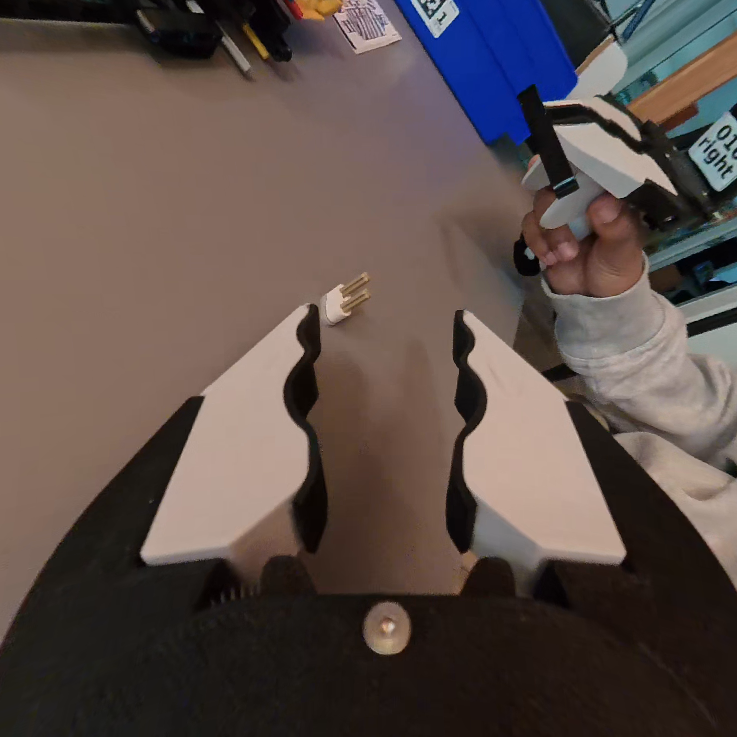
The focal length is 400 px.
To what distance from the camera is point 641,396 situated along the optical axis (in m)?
0.34

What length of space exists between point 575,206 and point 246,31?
0.20m

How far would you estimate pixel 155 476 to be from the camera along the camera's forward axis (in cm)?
7.8

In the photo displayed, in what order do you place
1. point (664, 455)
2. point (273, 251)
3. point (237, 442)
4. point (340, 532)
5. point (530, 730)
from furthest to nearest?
1. point (664, 455)
2. point (273, 251)
3. point (340, 532)
4. point (237, 442)
5. point (530, 730)

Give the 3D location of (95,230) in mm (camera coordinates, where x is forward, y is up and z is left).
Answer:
(126, 43, 82)

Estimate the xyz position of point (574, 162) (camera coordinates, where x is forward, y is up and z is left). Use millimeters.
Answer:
(191, 105, -104)

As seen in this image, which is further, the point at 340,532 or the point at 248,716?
the point at 340,532

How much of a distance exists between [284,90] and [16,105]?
0.13 meters

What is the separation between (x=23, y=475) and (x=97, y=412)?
0.066 ft

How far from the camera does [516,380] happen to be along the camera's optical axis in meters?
0.10

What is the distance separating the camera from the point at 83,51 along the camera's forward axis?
14.1 centimetres

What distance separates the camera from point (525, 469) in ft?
0.25

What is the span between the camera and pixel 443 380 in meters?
0.23

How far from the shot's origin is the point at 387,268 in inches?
8.82

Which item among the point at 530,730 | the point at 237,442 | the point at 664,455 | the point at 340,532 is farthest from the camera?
the point at 664,455

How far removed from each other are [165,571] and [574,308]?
329mm

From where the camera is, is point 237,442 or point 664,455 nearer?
point 237,442

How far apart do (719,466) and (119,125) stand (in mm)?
459

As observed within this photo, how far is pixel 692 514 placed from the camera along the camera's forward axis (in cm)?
24.7

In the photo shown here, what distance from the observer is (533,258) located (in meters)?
0.31

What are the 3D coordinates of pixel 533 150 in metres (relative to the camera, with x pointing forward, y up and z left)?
(0.575, 0.330, -0.249)

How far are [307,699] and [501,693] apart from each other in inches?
0.84

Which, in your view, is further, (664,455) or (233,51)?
(664,455)
